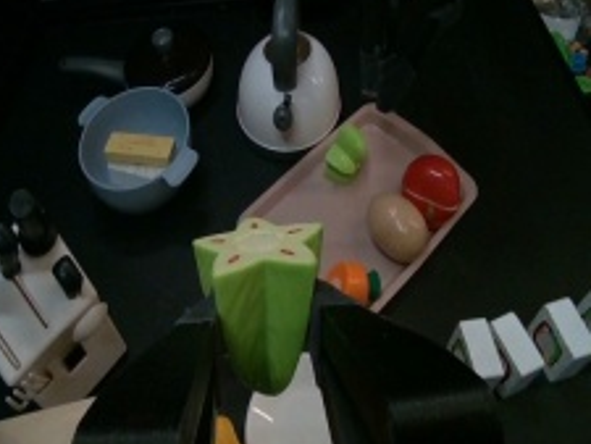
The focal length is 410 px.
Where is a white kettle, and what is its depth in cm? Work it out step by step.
Pixel: (287, 88)
Endpoints: (245, 66), (332, 66)
Span in the image = 332 - 245 = 87 px
Real span ≈ 9.8 cm
Depth = focal length × real span / span in the image = 410 × 9.8 / 87 = 46.2 cm
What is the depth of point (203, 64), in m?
0.50
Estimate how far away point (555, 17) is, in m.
0.76
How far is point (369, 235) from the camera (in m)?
0.42
